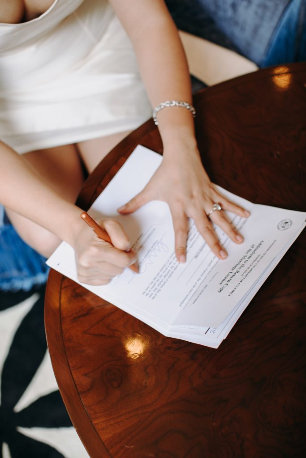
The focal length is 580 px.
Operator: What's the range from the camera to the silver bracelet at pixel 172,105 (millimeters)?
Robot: 931 mm.
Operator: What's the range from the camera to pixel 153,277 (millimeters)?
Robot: 788 mm.
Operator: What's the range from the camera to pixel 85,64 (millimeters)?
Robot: 1071 mm.
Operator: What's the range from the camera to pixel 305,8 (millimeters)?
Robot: 1256 mm.
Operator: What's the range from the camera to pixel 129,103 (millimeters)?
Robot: 1092 mm.
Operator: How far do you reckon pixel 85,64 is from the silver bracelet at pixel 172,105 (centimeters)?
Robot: 23.4 cm.
